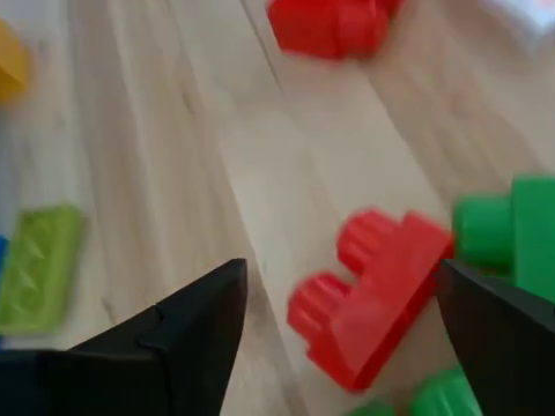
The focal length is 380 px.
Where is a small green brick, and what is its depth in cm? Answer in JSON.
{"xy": [31, 290], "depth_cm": 18.3}
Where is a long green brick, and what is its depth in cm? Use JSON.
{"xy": [548, 252], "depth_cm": 12.1}
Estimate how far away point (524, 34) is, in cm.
18.1
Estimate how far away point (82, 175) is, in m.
0.219
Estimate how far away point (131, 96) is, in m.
0.234
